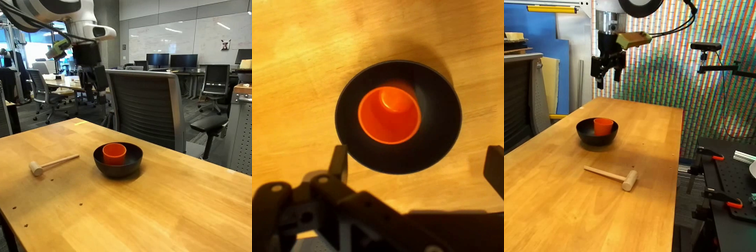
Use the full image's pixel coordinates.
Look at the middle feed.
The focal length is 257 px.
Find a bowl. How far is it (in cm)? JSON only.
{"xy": [437, 140], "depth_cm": 38.6}
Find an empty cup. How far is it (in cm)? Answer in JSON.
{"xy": [389, 121], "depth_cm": 38.9}
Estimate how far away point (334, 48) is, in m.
0.38
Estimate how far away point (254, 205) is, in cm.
9.6
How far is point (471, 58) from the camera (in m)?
0.36
